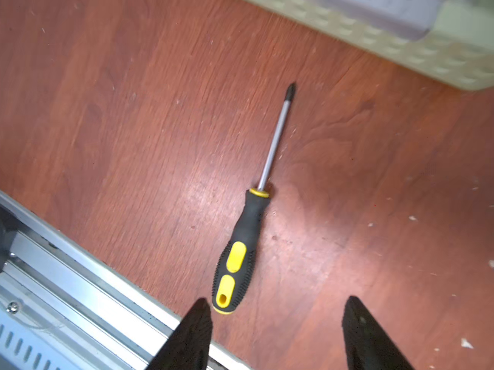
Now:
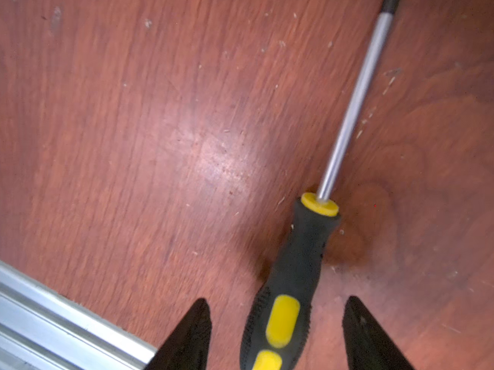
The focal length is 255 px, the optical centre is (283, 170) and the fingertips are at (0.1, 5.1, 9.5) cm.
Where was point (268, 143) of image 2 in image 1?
[234, 162]
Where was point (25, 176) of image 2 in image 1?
[97, 181]
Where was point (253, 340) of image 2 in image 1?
[219, 271]
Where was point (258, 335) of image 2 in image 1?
[222, 266]
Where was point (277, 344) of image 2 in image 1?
[232, 270]
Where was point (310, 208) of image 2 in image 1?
[254, 193]
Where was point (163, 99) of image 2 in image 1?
[181, 138]
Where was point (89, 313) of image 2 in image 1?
[117, 274]
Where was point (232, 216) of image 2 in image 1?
[214, 204]
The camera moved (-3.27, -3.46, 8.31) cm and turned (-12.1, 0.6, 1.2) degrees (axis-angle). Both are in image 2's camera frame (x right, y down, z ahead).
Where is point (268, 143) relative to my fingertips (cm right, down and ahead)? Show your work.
Match in image 1: (234, 162)
Lens distortion: small
Corrected for the turn = (234, 162) rotated by (12.1, -0.6, -1.2) degrees = (229, 108)
Disparity in x = 229 − 268 = -39 px
Pixels from centre = 229 − 283 = -54 px
Depth = (focal length × move right − pixels from centre × move ahead) / disparity = (255 × (-3.27) − (-54) × 8.31) / (-39) = (-833.85 − (-448.74)) / (-39) = -385.11 / (-39) = 9.9 cm
Right of the camera = (x − centre x) × depth / focal length = (268 − 283) × 9.9 / 255 = -0.6 cm
Down from the camera = (y − centre y) × depth / focal length = (143 − 170) × 9.9 / 255 = -1.0 cm
From the fingertips = (right, down, depth) − fingertips = (-0.6, -1.0, 9.9) − (0.1, 5.1, 9.5) = (-0.7, -6.1, 0.4) cm
Between the fingers? no
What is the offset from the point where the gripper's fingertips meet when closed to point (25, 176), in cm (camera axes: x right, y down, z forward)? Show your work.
Match in image 1: (97, 181)
Lens distortion: small
Corrected for the turn = (97, 181) rotated by (12.1, -0.6, -1.2) degrees = (90, 131)
Disparity in x = 90 − 25 = 65 px
Pixels from centre = 90 − 283 = -193 px
Depth = (focal length × move right − pixels from centre × move ahead) / disparity = (255 × (-3.27) − (-193) × 8.31) / 65 = (-833.85 − (-1603.83)) / 65 = 769.98 / 65 = 11.8 cm
Right of the camera = (x − centre x) × depth / focal length = (25 − 283) × 11.8 / 255 = -11.9 cm
Down from the camera = (y − centre y) × depth / focal length = (176 − 170) × 11.8 / 255 = 0.3 cm
From the fingertips = (right, down, depth) − fingertips = (-11.9, 0.3, 11.8) − (0.1, 5.1, 9.5) = (-12.0, -4.8, 2.3) cm
Between the fingers? no
